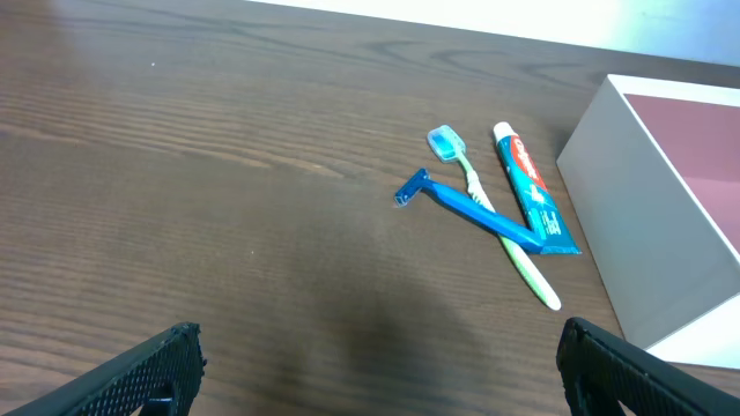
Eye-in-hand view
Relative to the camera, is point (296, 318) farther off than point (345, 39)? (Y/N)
N.

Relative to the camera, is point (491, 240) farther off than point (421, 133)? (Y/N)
N.

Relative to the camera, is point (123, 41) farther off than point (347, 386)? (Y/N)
Y.

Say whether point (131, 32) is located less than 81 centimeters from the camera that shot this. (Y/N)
Y.

